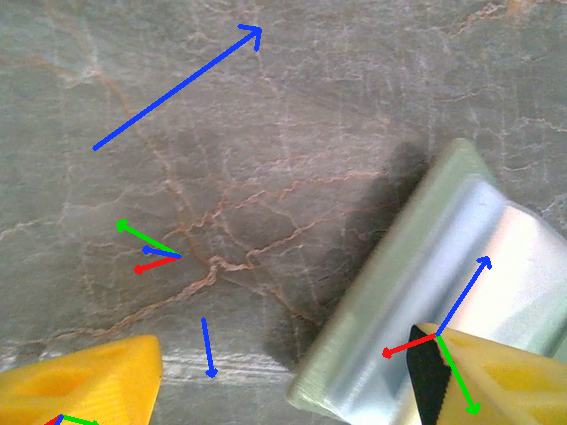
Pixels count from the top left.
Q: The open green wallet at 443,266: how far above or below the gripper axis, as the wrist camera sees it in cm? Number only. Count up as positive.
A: +0.3
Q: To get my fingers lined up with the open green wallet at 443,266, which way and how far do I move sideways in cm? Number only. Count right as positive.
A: +5.5
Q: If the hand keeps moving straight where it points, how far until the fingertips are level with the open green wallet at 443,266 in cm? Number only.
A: 3.2
